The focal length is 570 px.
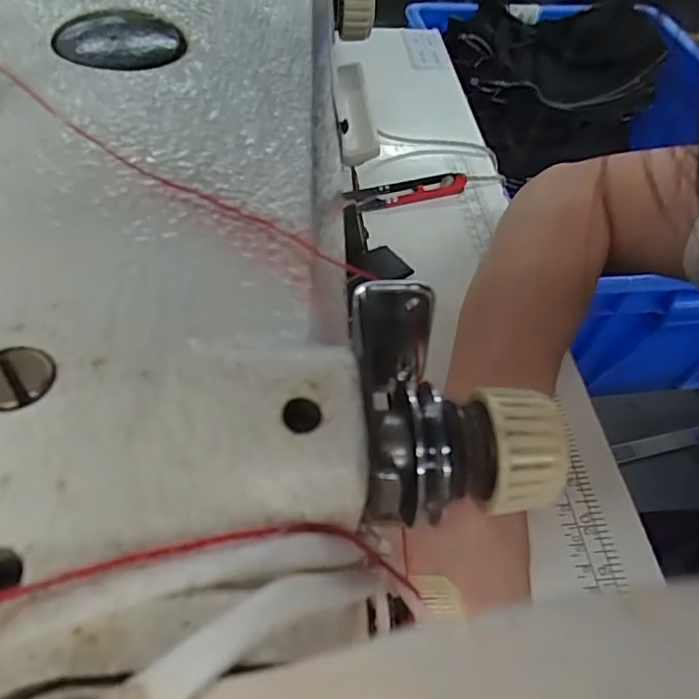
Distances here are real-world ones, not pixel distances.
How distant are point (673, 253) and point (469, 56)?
1.583 feet

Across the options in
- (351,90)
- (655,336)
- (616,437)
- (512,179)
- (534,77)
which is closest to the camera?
(351,90)

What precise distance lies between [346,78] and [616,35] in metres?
0.536

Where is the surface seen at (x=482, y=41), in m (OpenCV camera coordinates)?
(0.163, -0.376, 0.695)

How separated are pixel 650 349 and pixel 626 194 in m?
0.280

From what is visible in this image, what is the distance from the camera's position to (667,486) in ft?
3.864

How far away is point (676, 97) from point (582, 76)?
13.8cm

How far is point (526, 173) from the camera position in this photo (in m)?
0.824

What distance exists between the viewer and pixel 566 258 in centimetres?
30.8

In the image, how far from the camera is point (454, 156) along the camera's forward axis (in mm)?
466

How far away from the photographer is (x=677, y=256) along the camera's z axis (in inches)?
12.15

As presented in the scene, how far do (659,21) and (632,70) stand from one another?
0.234ft

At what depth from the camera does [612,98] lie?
732mm

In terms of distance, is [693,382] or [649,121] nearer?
[693,382]

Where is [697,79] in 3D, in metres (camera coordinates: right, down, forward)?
(0.448, -0.347, 0.732)

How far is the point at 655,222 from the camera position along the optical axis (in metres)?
0.306

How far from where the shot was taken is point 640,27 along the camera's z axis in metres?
0.724

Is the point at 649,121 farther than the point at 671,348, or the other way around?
the point at 649,121

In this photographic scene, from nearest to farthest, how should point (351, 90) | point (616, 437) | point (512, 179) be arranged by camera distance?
point (351, 90) → point (512, 179) → point (616, 437)

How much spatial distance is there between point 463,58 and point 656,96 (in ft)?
0.879

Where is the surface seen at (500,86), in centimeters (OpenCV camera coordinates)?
(18.2, -31.7, 68.7)

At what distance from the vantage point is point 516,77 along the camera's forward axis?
0.693 meters
